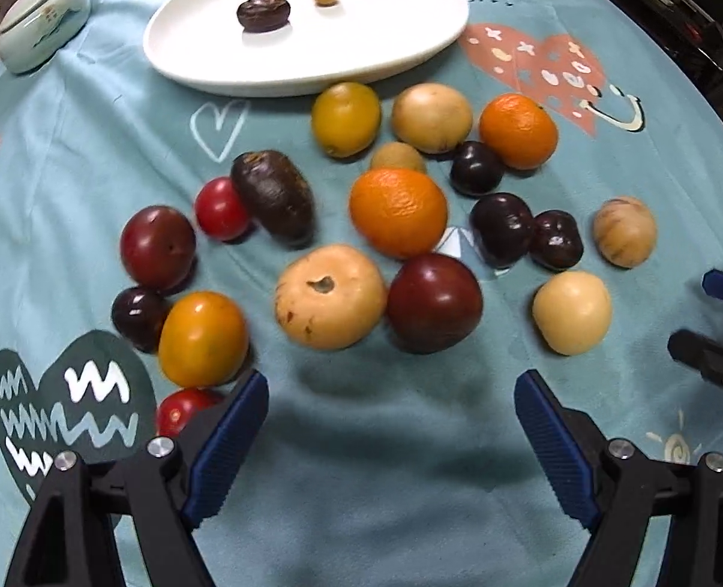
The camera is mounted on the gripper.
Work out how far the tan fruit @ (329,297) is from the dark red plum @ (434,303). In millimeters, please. 39 mm
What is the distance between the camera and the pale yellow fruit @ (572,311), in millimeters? 141 mm
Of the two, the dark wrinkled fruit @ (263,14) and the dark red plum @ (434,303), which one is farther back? The dark wrinkled fruit
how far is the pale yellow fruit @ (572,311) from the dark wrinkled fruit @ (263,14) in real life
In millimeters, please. 285 mm
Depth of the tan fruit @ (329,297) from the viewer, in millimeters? 140 mm
